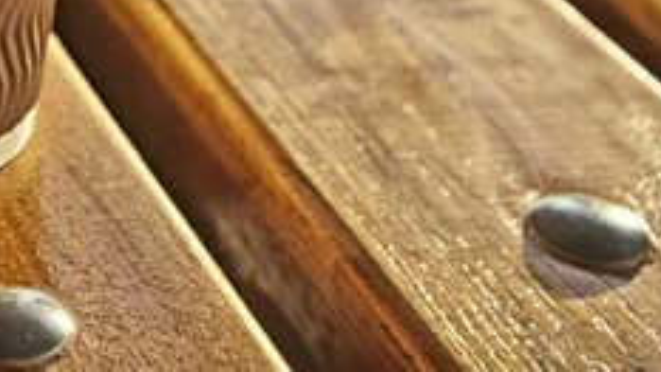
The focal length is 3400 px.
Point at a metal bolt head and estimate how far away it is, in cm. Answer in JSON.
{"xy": [591, 231], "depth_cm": 61.5}
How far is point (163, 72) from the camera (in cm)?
68.8
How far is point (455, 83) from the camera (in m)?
0.669
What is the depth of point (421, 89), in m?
0.666
